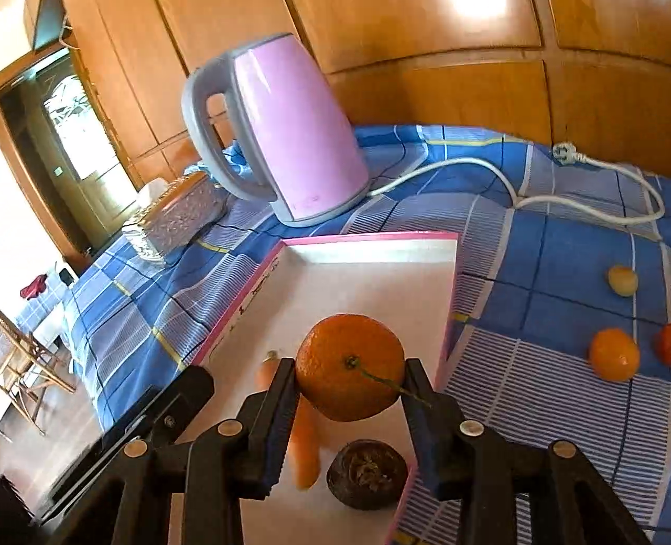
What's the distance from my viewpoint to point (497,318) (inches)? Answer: 8.6 in, roughly.
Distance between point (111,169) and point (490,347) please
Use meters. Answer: I'd say 4.281 m.
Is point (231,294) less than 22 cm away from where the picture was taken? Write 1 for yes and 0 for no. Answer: 0
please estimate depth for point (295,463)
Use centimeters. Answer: I'd estimate 16.7 cm.
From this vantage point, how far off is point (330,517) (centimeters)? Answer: About 14.5 cm.
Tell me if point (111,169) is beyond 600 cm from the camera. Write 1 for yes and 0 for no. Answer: 0
